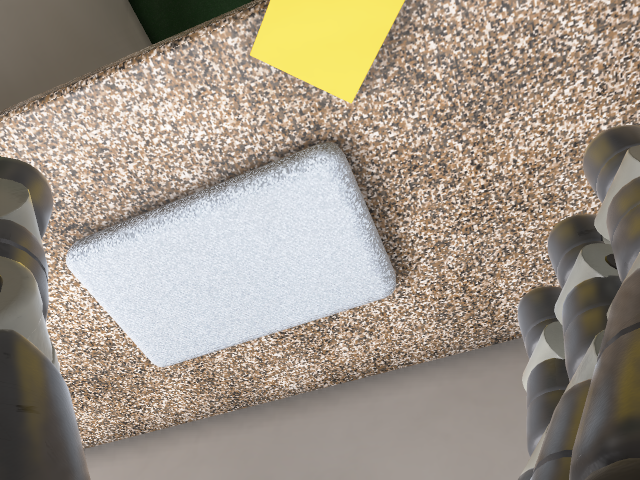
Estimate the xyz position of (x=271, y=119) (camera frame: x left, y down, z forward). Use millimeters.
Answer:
(44, -109, 442)

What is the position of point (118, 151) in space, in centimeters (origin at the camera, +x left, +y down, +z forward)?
(18.9, -8.3, 45.9)

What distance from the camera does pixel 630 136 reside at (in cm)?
13.4

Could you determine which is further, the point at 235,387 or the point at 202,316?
the point at 235,387

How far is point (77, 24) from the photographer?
96.8cm

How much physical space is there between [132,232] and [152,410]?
1.057ft

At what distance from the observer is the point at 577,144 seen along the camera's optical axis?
456 millimetres

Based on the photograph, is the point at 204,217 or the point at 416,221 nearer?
the point at 204,217

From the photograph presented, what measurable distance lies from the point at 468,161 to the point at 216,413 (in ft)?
1.55

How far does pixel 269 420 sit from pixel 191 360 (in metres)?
0.13

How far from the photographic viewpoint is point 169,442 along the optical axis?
2.193 feet

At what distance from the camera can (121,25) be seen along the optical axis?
1150mm

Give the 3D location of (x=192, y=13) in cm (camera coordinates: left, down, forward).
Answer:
(32.6, -57.8, 124.8)

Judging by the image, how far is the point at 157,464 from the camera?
2.118 feet

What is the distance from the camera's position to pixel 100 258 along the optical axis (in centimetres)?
47.3

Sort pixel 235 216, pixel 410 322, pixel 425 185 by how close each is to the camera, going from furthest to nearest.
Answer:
pixel 410 322 > pixel 425 185 > pixel 235 216

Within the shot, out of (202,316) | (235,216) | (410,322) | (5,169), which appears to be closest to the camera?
(5,169)

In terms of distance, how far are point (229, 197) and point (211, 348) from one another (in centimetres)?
19.2

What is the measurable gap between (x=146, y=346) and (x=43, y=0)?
720 mm

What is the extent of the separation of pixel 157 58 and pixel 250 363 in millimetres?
375

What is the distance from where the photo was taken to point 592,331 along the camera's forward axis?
0.11 m

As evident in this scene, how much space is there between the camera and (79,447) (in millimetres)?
81

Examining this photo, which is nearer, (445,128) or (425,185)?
(445,128)
